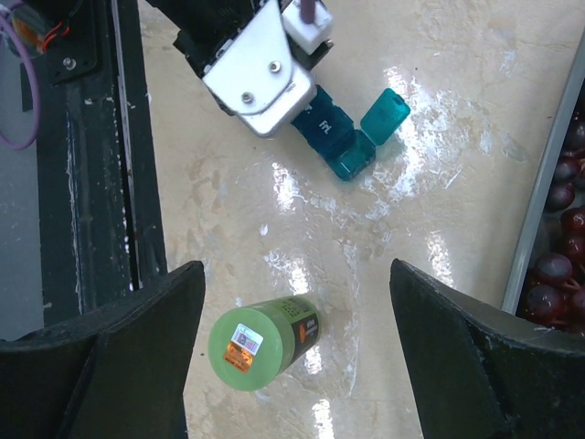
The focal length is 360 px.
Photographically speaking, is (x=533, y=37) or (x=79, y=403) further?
(x=533, y=37)

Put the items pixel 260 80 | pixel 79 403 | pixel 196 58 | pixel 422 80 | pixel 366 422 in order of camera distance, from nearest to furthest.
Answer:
pixel 79 403, pixel 260 80, pixel 196 58, pixel 366 422, pixel 422 80

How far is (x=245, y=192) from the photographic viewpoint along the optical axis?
346 millimetres

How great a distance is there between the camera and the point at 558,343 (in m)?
0.067

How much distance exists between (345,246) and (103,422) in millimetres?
254

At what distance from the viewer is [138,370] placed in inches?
3.46

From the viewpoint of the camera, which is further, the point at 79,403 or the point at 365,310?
the point at 365,310

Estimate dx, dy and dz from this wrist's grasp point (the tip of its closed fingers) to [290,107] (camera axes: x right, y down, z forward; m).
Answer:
(-0.003, -0.076, 0.028)

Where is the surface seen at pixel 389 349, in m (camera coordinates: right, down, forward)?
(0.074, 0.102, 0.293)

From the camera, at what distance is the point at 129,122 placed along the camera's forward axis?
0.396 meters

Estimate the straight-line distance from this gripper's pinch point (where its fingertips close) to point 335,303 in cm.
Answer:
17.0

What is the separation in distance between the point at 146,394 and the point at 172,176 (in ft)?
1.006

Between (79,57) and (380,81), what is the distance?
34.4 cm

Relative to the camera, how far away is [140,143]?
1.275 feet

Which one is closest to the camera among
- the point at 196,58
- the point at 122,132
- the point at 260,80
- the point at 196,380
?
the point at 260,80

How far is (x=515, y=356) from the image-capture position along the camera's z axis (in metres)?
0.063

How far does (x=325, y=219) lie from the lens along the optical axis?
32.1 cm

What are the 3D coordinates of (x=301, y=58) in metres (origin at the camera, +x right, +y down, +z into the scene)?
(0.001, -0.081, 0.174)

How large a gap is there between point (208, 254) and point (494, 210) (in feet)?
0.835

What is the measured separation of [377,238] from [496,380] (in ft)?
0.790

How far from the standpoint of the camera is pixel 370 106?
0.323 m

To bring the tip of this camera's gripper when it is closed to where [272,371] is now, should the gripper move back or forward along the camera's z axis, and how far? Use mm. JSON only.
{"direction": "forward", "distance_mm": 60}

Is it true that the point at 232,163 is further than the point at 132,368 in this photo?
Yes

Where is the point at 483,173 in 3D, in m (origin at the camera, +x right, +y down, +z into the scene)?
(0.149, -0.042, 0.291)

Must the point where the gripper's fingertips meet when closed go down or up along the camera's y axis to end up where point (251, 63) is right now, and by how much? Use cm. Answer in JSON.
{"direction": "up", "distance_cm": 9.6}

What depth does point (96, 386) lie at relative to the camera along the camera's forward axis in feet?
0.230
